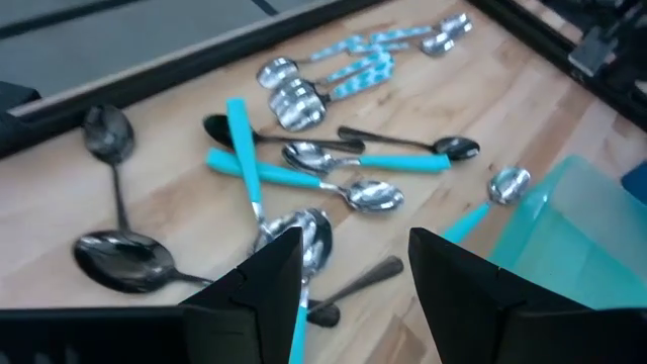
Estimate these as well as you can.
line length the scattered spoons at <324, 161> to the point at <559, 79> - 0.489 m
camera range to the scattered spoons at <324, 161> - 0.333 m
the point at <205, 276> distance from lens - 0.263 m
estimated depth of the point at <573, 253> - 0.372 m
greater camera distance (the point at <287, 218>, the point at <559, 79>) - the point at <559, 79>
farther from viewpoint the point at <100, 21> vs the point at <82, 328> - the point at <100, 21>
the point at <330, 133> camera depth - 0.369 m
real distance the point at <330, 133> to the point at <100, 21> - 1.646 m
